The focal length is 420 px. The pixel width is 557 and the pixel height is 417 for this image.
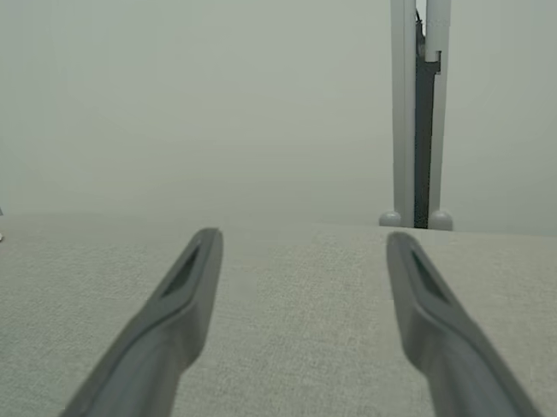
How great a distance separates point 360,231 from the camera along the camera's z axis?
432mm

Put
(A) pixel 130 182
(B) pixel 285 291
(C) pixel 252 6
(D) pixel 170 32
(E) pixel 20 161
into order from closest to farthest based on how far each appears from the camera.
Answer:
(B) pixel 285 291 → (C) pixel 252 6 → (D) pixel 170 32 → (A) pixel 130 182 → (E) pixel 20 161

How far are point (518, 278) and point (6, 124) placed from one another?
3.470ft

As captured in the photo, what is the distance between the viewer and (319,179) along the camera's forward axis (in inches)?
29.72

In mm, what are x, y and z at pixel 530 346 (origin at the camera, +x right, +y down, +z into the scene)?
(153, 84, 241)

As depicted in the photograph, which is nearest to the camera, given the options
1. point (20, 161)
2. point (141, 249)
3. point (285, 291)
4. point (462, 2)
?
point (285, 291)

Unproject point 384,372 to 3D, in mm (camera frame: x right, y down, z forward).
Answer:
(62, 96, 238)

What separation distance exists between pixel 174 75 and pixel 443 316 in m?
0.773

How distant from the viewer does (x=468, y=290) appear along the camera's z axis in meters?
0.302

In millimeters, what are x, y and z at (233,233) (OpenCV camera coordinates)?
(-48, 27, 455)

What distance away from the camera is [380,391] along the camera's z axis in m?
0.227

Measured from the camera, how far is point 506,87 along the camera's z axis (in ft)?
1.945

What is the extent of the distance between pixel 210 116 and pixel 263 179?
5.89 inches

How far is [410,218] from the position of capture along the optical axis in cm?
73.4

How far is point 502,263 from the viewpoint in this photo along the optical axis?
0.335m

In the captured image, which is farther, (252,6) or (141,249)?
(252,6)

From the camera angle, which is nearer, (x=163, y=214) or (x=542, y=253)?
(x=542, y=253)

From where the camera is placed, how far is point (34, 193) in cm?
103.3

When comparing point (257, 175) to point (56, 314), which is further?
point (257, 175)

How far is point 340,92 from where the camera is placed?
26.72 inches

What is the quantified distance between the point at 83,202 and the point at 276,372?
0.862 m

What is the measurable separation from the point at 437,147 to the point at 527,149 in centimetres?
13.3
